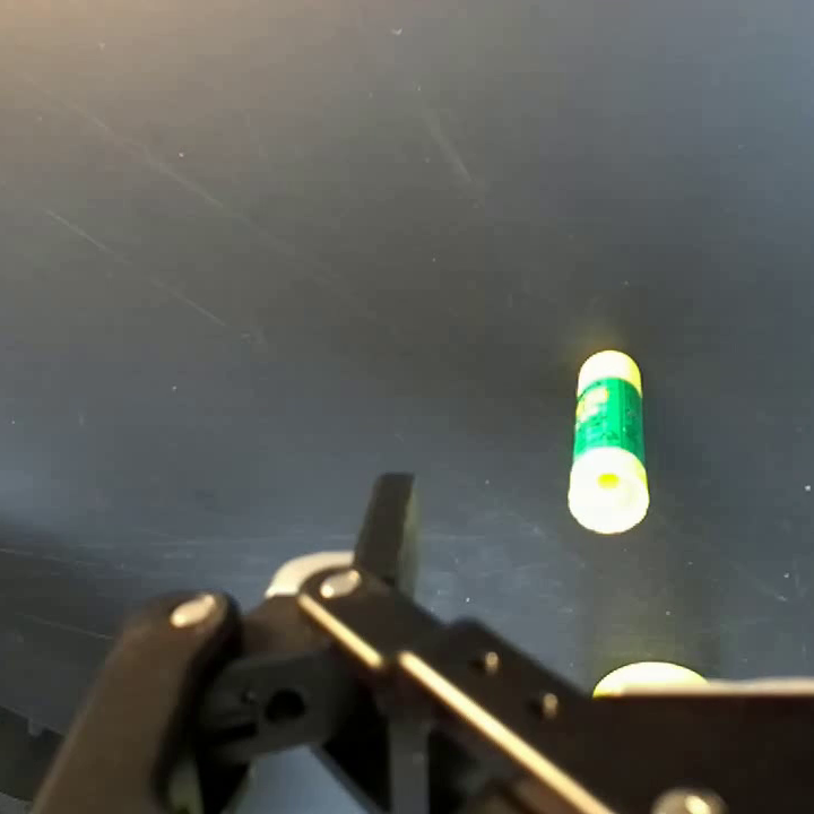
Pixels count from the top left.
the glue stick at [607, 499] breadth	3 cm.
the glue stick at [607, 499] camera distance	33 cm.
